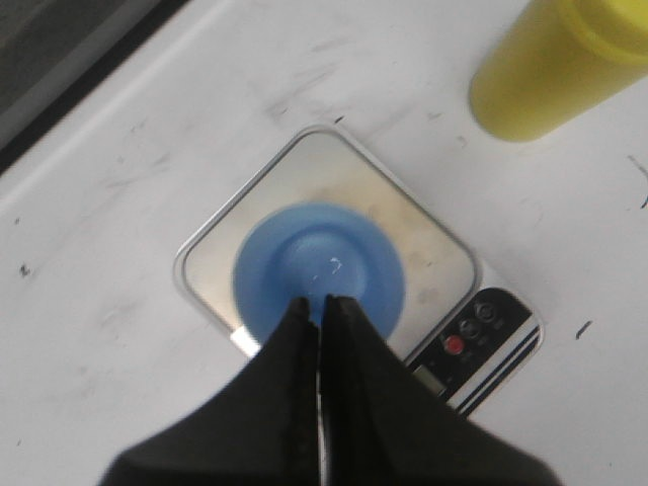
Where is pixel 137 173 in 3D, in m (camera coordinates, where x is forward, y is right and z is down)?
(0.340, -0.128, -0.032)

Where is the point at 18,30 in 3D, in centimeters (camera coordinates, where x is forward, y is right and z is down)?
(25.3, -15.5, -9.6)

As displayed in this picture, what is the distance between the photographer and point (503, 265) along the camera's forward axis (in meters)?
0.328

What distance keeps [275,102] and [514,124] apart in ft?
0.510

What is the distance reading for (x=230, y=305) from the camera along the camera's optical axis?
29.4 cm

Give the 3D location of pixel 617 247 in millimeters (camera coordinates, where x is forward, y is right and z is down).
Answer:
(326, 190, 18)

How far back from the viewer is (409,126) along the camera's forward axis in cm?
33.8

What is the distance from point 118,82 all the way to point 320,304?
0.753 feet

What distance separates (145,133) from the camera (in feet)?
1.123

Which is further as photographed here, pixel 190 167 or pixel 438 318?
pixel 190 167

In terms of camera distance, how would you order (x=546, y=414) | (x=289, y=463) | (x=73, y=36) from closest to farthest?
(x=289, y=463) → (x=73, y=36) → (x=546, y=414)

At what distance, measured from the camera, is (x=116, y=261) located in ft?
1.102

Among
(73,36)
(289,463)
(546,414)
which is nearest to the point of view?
(289,463)

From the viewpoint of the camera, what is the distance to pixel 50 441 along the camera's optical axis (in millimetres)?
328

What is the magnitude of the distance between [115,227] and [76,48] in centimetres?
11.5

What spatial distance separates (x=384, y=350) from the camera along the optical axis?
0.093 metres

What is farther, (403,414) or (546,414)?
(546,414)

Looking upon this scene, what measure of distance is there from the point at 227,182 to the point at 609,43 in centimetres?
23.2

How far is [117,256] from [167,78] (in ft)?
0.415

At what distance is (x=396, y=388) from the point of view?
0.079m

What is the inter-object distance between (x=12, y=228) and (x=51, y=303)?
5.8cm

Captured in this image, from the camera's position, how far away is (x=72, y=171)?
342mm
